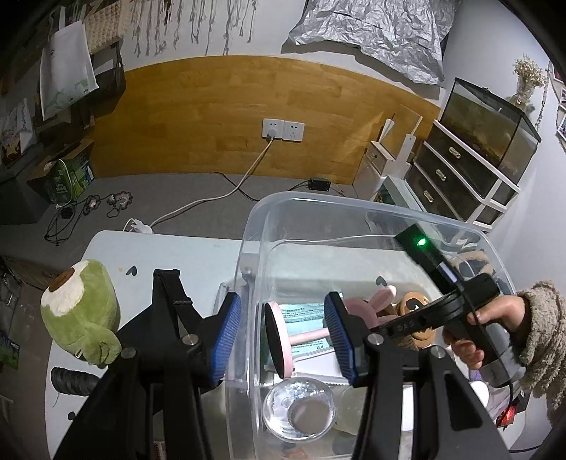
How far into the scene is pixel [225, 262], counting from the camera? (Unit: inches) 15.6 inches.
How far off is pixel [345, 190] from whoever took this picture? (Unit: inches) 37.7 inches.
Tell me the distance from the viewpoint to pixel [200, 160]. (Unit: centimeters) 88.0 centimeters.
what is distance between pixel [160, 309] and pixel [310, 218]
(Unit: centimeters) 24.4 centimeters.
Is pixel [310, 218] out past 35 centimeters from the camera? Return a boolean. False
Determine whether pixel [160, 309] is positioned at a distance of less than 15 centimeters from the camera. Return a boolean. False
